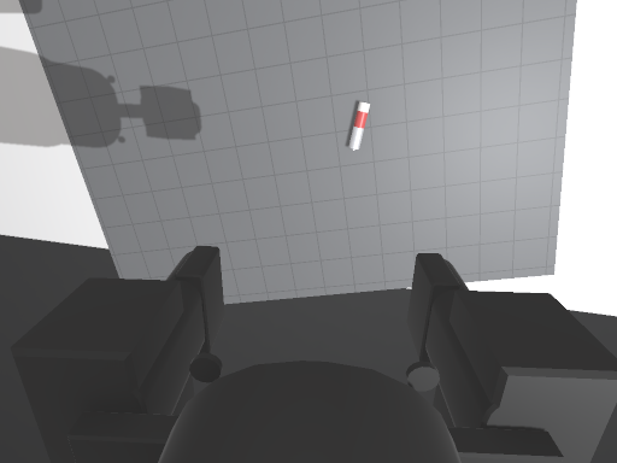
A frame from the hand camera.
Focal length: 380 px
am i right that the point at (234, 306) is further from camera than the battery at (359, 125)
1) Yes 2) No
Answer:
1
am i right that the point at (148, 152) is further from camera than the point at (545, 6)
1) No 2) Yes
Answer:
2
am i right that the point at (535, 68) is further from camera than the point at (503, 421)
1) No 2) Yes
Answer:
2
What distance is there between the battery at (359, 125) and the point at (148, 152)?
1) 413 mm 2) 117 mm 3) 220 mm 4) 777 mm
Answer:
3
Depth to the point at (348, 222), please.
1) 232 mm 2) 410 mm 3) 131 mm
Answer:
2
Please verify whether the lens is less than 900 mm from the point at (222, 104).
1) No 2) Yes
Answer:
2
Estimate the real-world distance between the point at (348, 222) and the point at (222, 104).
1) 102 mm 2) 176 mm
Answer:
2
